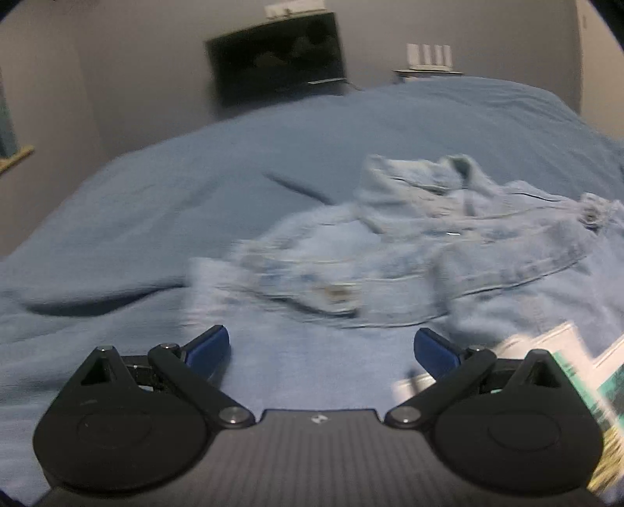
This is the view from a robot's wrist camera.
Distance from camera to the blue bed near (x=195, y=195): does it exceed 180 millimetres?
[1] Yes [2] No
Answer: 1
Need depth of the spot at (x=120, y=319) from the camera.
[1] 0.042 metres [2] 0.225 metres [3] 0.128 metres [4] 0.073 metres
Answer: 2
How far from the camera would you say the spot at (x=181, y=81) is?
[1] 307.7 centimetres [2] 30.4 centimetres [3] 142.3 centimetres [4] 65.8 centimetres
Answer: 3
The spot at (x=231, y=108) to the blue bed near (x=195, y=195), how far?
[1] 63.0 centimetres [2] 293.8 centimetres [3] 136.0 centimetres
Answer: 3
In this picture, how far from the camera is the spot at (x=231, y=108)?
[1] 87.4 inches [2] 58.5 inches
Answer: 2
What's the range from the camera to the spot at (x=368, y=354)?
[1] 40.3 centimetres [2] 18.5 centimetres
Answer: 2
